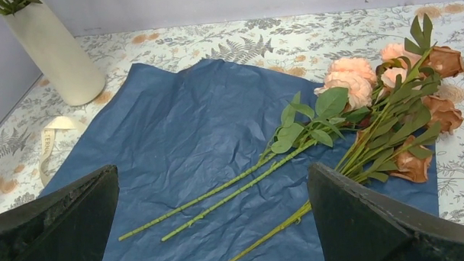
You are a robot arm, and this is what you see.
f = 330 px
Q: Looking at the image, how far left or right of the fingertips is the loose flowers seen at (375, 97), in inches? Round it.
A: right 9
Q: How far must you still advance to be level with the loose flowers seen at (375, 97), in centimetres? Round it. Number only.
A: 25
